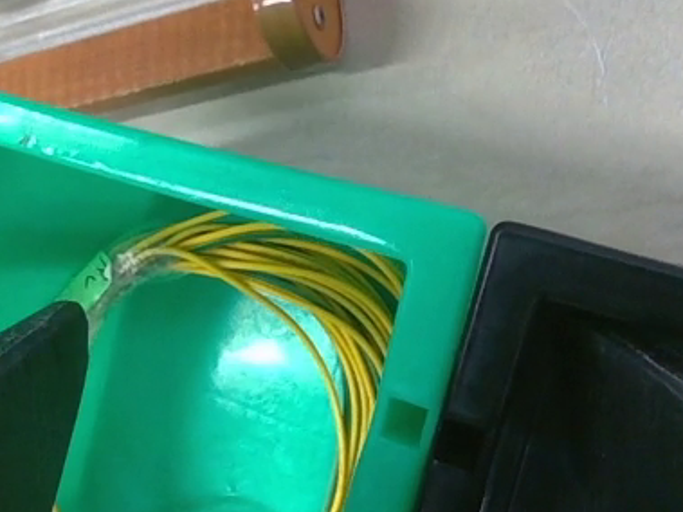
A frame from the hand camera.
**how far away is point (642, 163) from the camera in this shot**
18.9 centimetres

**please estimate depth for point (638, 329)**
12.5 centimetres

**Say the depth of point (127, 229).**
21.2 centimetres

**how far is point (638, 329) from point (483, 170) in real life**
8.4 centimetres

**the depth at point (483, 170)?**
20.1 centimetres

**does point (588, 103) exceed 30 centimetres in distance from the camera**
no

